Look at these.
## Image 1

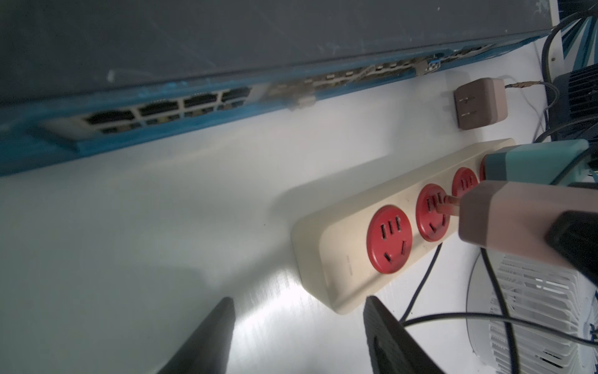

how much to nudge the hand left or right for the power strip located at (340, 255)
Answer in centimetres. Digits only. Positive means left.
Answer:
-2.1
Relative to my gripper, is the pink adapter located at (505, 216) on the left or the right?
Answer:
right
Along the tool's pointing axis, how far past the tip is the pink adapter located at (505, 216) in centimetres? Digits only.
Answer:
2.0
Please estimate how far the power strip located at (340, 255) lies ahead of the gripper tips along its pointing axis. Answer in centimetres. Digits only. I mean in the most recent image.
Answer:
1.7
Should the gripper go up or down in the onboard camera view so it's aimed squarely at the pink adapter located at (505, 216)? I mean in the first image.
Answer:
up
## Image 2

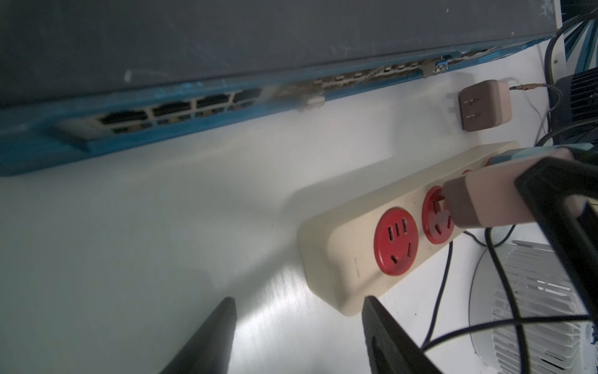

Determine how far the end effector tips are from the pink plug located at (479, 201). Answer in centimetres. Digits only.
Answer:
10.6
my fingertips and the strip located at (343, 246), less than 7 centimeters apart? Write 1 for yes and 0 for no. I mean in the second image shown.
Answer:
1
